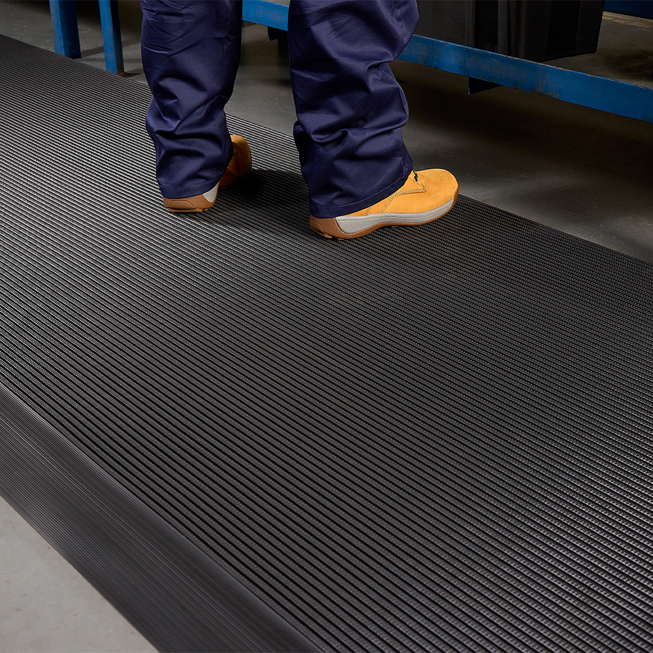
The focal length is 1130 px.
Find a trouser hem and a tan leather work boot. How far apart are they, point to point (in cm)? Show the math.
Trouser hem: at (362, 202), depth ≈ 215.3 cm
Tan leather work boot: at (396, 206), depth ≈ 220.4 cm
Difference in the image plane ≈ 6.8 cm
Depth difference = 220.4 − 215.3 = 5.1 cm
Distance = √(difference in the image plane² + depth difference²) = √(6.8² + 5.1²) = 8.5 cm
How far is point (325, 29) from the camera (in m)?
1.99
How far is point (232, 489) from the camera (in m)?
1.68
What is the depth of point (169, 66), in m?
2.15
